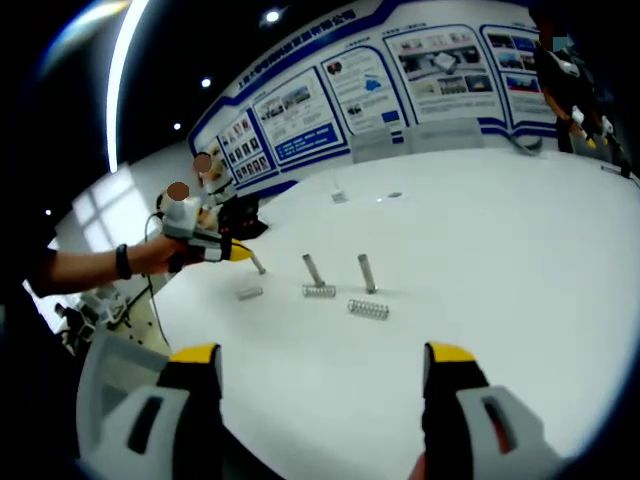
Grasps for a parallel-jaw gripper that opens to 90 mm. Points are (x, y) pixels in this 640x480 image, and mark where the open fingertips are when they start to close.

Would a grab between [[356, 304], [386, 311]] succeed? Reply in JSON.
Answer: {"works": false, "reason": "too_narrow"}

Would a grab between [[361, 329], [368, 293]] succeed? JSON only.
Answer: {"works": false, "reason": "blocked"}

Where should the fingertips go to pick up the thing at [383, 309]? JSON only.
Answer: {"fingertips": [[336, 312], [403, 311]]}

